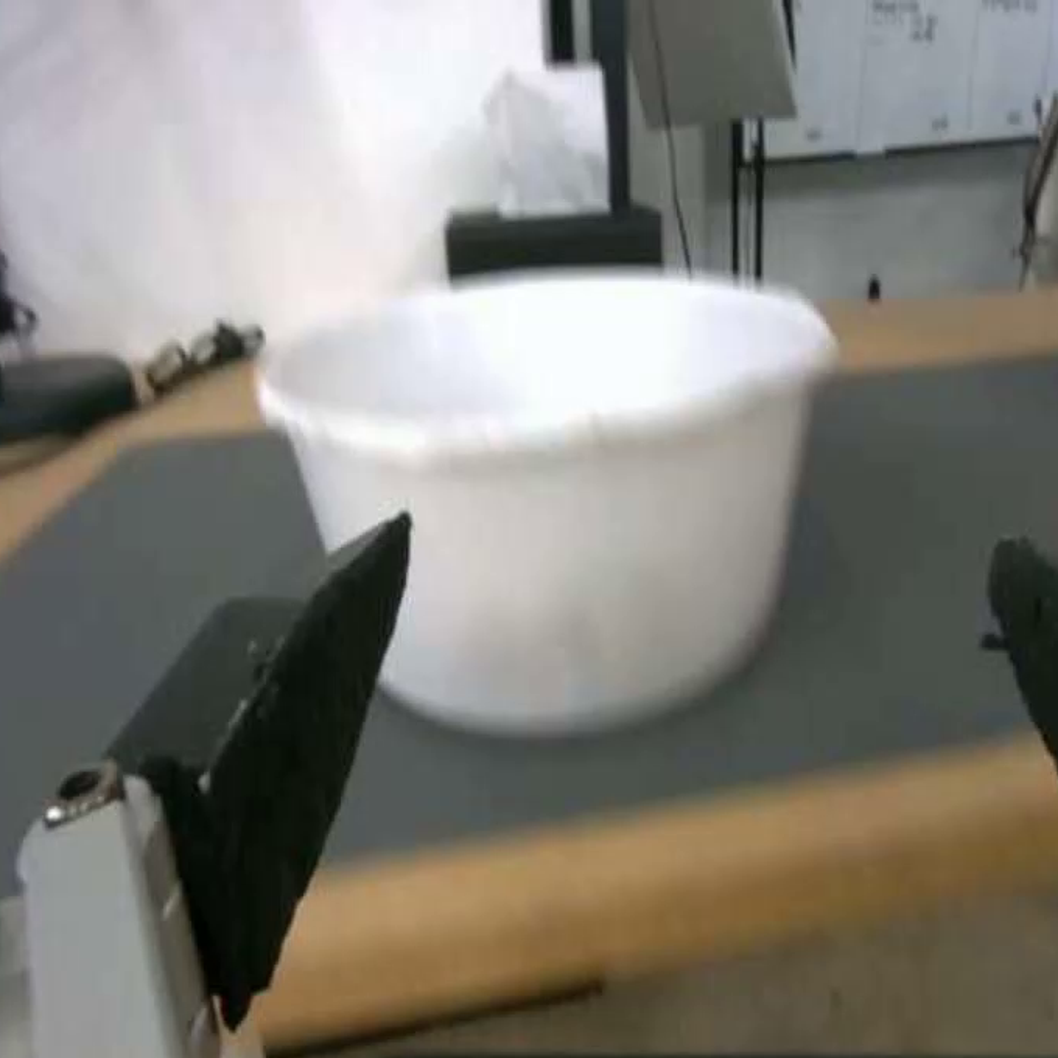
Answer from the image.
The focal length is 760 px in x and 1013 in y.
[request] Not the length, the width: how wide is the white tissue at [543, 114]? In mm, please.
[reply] Approximately 107 millimeters.
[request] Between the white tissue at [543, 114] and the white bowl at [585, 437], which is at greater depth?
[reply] Farther: the white tissue
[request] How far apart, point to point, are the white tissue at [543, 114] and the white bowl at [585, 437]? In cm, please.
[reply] Around 56.2 centimeters.
